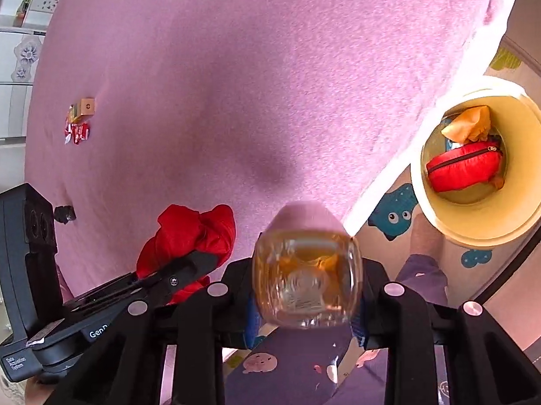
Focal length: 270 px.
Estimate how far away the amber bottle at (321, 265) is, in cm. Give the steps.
True size ~ 3.6 cm
Edge pixels: (252, 264), (362, 266)
Size in the image = sqrt((362 - 252)**2 + (266 - 264)**2) = 110 px
Distance from the camera = focal length * true size / size in the image = 270 * 3.6 / 110 = 8.8 cm
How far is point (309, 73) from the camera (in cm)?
20.8
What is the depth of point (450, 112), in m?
0.529
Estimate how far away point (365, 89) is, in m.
0.200
